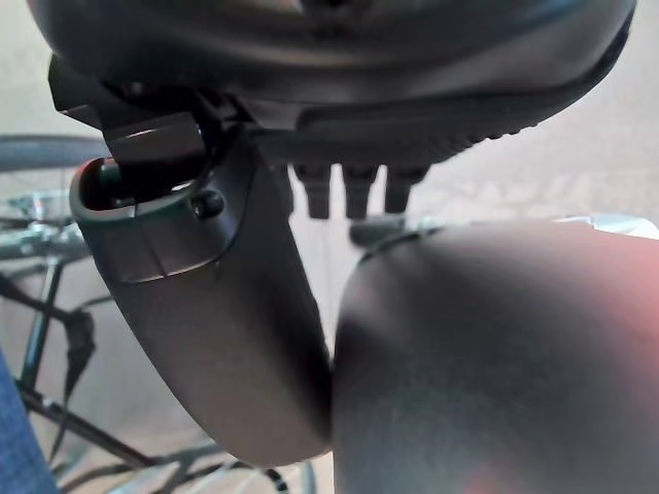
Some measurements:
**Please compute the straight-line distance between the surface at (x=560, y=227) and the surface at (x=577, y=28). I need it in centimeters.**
About 6.5 cm apart.

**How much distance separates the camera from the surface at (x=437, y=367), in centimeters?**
Roughly 6.6 cm from the viewpoint.

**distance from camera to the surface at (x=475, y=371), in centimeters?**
That's 6.3 cm.

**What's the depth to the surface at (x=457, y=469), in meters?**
Somewhere near 0.055 m.

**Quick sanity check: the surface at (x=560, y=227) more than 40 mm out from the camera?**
Yes.

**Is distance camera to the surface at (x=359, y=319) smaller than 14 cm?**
Yes.

